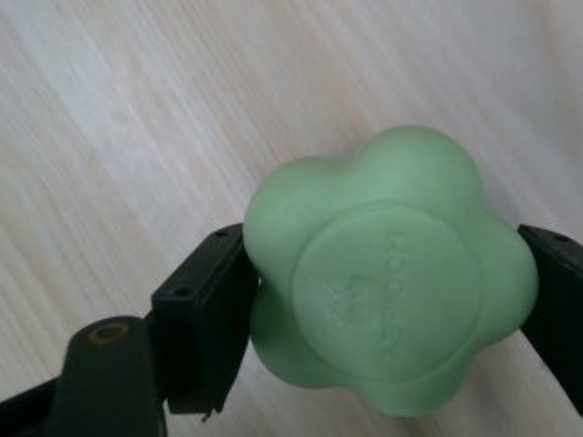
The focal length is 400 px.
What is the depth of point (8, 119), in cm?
12.9
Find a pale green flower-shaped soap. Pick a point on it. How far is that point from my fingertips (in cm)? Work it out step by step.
Where the fingertips would meet: pixel (376, 241), depth ~ 11.2 cm
Pale green flower-shaped soap: pixel (398, 270), depth ~ 7.0 cm
Ahead = object depth - fingertip depth = 7.0 - 11.2 = -4.2 cm
Right of the fingertips ~ 0.0 cm
Down from the fingertips ~ 0.3 cm
Distance = sqrt(ahead**2 + right**2 + down**2) = sqrt((-4.2)**2 + 0.0**2 + 0.3**2) = 4.2 cm
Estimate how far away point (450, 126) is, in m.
0.126
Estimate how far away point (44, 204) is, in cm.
13.0
